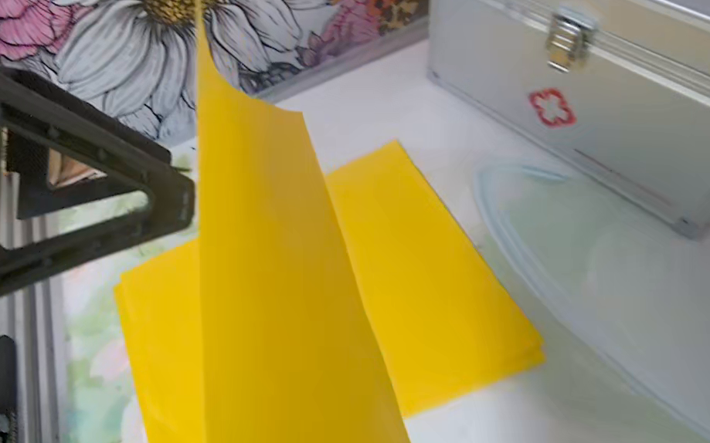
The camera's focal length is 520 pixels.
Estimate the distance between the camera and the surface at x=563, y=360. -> about 420mm
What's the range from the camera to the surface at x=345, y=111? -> about 555mm
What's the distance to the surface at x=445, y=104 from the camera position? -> about 545mm
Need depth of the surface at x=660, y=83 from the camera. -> about 395mm
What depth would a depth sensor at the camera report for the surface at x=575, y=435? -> about 396mm
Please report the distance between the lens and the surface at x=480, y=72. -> about 505mm
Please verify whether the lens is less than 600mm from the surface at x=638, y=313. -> yes
